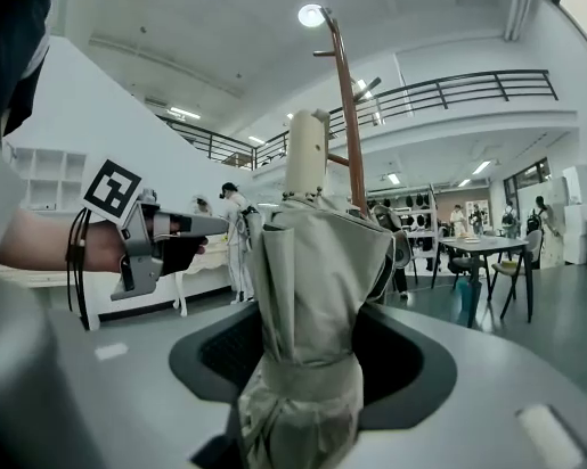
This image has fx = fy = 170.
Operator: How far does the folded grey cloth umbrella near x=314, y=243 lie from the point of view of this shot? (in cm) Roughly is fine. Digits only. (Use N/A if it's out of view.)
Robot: 8
